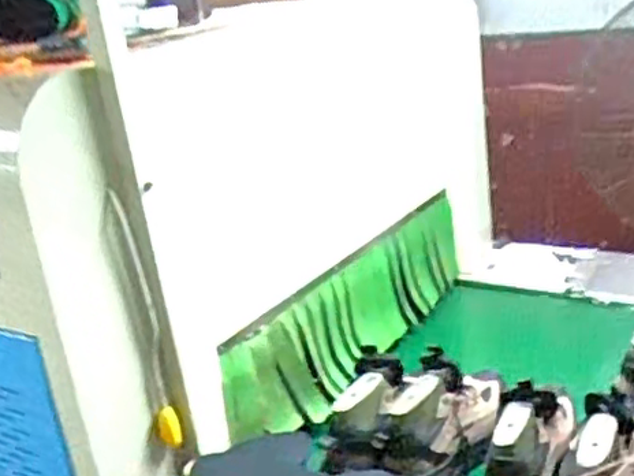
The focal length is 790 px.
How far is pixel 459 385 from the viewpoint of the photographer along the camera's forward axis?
1234 mm

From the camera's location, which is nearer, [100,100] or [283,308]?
[100,100]

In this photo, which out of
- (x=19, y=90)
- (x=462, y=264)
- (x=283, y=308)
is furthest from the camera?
(x=462, y=264)

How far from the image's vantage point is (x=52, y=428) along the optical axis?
106.0cm

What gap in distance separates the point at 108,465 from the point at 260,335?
0.324m

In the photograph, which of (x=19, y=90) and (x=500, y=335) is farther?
(x=500, y=335)

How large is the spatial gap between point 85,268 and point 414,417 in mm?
524

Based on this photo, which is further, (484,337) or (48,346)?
(484,337)

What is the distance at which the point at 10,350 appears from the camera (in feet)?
3.426

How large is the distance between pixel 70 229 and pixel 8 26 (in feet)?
1.264

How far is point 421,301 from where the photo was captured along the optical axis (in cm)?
168.7

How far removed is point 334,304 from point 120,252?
20.31 inches

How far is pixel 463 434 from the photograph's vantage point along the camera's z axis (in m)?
1.204

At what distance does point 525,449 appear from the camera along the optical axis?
3.422 ft

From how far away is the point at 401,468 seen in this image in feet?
3.816

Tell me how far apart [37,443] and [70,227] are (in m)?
0.328

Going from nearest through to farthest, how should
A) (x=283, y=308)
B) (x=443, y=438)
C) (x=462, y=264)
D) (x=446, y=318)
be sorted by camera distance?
(x=443, y=438), (x=283, y=308), (x=446, y=318), (x=462, y=264)

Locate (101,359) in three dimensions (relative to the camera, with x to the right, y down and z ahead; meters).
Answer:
(-0.278, 0.157, 1.045)

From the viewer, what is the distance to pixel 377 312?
1.603 metres

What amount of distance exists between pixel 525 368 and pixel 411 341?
297mm

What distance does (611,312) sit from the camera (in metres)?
1.689

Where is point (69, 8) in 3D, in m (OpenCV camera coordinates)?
(-0.347, -0.322, 1.141)

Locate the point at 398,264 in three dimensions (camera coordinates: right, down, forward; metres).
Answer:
(0.169, 0.055, 1.615)
